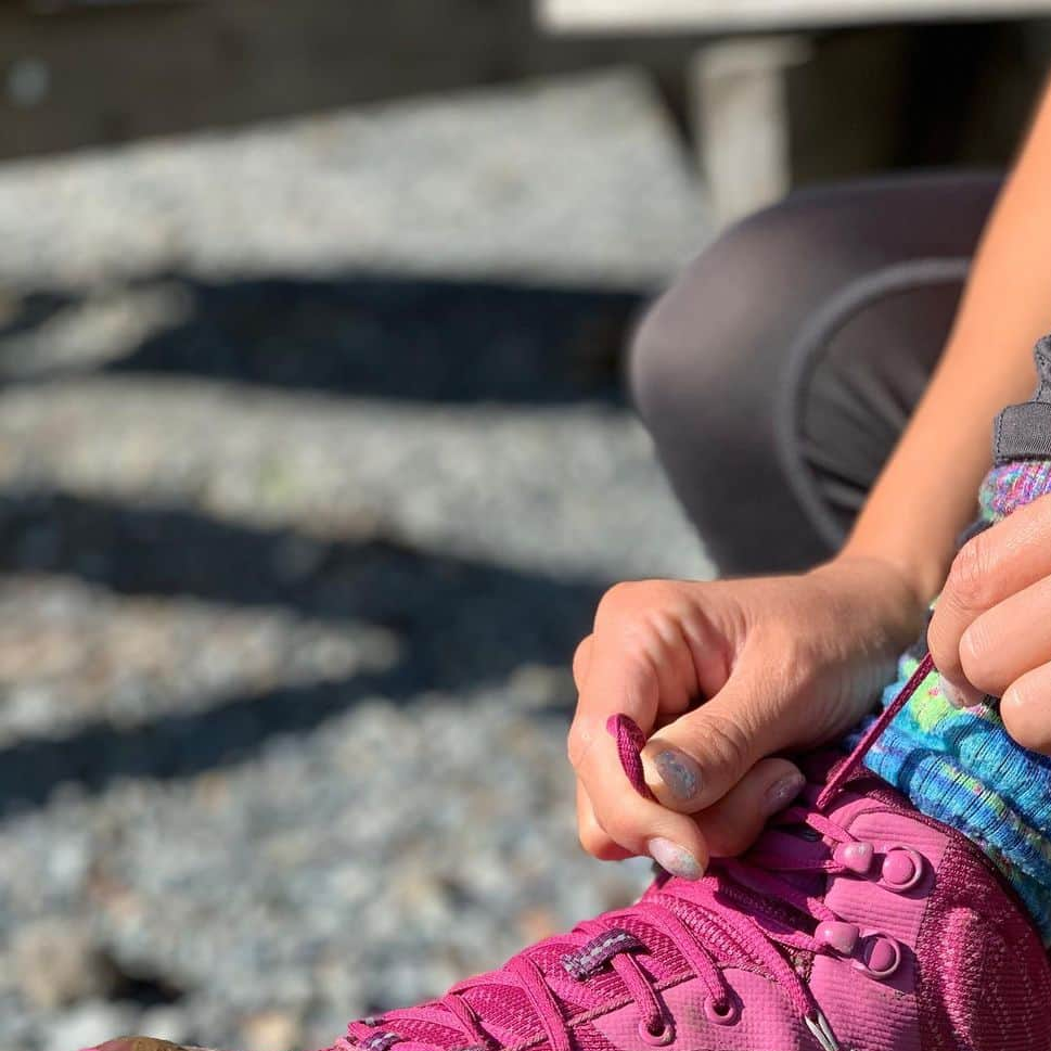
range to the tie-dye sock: 68cm
